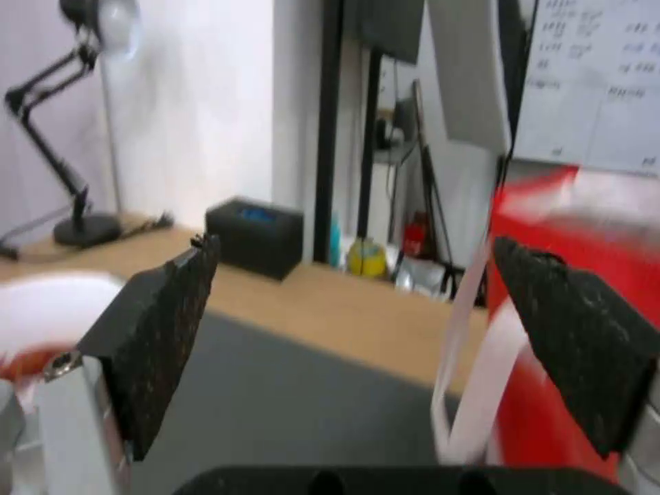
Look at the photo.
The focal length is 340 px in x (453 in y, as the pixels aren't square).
pixel (217, 401) distance from viewpoint:
0.468m
pixel (461, 170) range from camera:
2.860m
which nearer pixel (433, 82) or pixel (603, 111):
pixel (603, 111)
depth reading for pixel (40, 304):
0.488m
line length pixel (643, 388) to pixel (269, 443):
0.412m
distance pixel (433, 82) to pixel (217, 401):
2.816m
depth of pixel (643, 388):
0.072m
camera depth of pixel (269, 443):
0.423m
